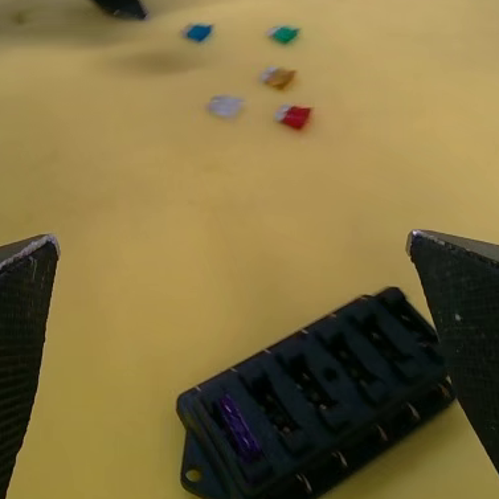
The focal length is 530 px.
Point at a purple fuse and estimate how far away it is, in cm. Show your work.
Position in the image: (245, 442)
Opposite edges: (219, 399), (254, 459)
Size in the image = √((254 − 219)² + (459 − 399)²) = 69 px
Physical size ≈ 2.2 cm
Depth = focal length × physical size / size in the image = 530 × 2.2 / 69 = 16.9 cm
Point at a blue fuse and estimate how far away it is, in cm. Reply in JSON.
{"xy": [195, 32], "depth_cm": 38.4}
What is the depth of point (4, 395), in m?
0.07
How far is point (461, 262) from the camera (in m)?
0.09
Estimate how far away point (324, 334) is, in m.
0.20
